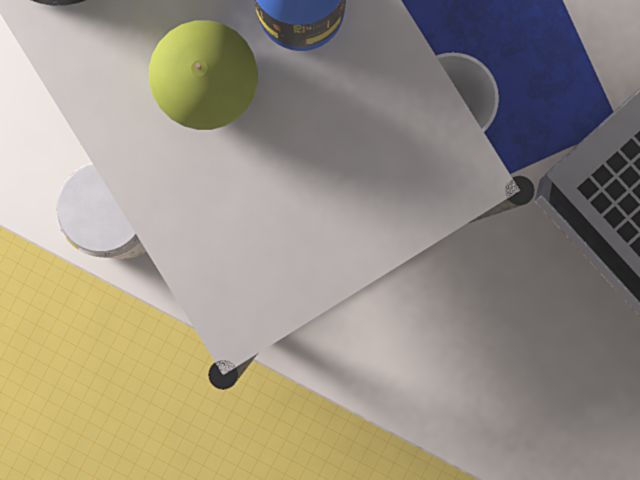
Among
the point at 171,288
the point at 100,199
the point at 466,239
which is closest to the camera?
the point at 171,288

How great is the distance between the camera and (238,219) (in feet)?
2.607

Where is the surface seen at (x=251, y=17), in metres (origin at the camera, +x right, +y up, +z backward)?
(-0.039, 0.126, -0.797)

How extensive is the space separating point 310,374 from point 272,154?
2.011ft

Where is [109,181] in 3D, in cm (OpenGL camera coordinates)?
(-11.9, 3.3, -79.5)

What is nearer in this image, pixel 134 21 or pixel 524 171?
pixel 134 21

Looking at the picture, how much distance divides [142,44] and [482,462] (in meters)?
0.717

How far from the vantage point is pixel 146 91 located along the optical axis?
79.6 centimetres

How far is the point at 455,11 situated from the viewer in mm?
1389

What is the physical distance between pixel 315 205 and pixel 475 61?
538 millimetres

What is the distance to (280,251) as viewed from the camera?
794 mm

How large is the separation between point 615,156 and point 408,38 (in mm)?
624

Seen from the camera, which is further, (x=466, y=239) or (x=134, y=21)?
(x=466, y=239)

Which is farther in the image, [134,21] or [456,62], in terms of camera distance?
[456,62]

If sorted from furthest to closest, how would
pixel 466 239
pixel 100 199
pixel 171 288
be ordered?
pixel 466 239
pixel 100 199
pixel 171 288

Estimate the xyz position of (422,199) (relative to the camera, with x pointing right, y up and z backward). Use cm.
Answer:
(5.8, 2.3, -79.5)

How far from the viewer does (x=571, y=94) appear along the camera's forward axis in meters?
1.387

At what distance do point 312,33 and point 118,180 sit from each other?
0.470 ft

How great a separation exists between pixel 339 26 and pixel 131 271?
64.4 cm

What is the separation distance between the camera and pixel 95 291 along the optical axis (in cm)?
216.0

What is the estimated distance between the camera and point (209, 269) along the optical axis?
2.605 ft

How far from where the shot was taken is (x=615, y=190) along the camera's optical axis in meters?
1.372

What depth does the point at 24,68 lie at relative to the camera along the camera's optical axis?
1388 mm
